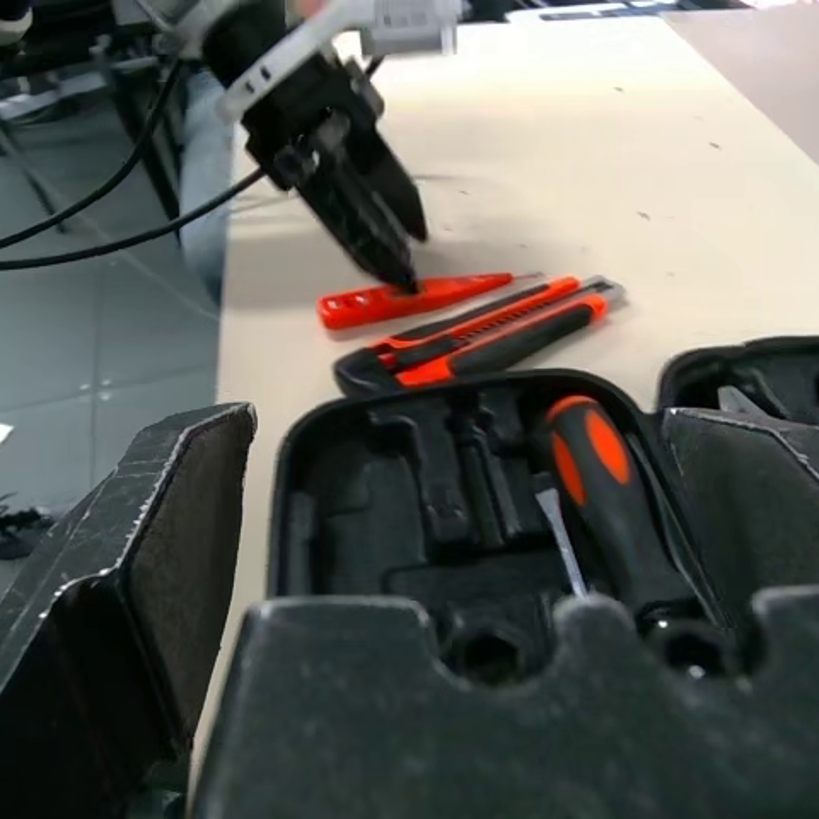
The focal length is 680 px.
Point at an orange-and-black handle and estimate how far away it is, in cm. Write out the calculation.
Location: (598, 473)
Opposite edges: (582, 523), (646, 495)
Span in pixels = √((646 - 582)² + (523 - 495)²) = 70 px
Actual span ≈ 2.4 cm
Depth = focal length · actual span / span in pixels = 680 · 2.4 / 70 = 23.3 cm
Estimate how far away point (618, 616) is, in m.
0.050
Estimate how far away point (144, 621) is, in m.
0.061
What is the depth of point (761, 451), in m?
0.077
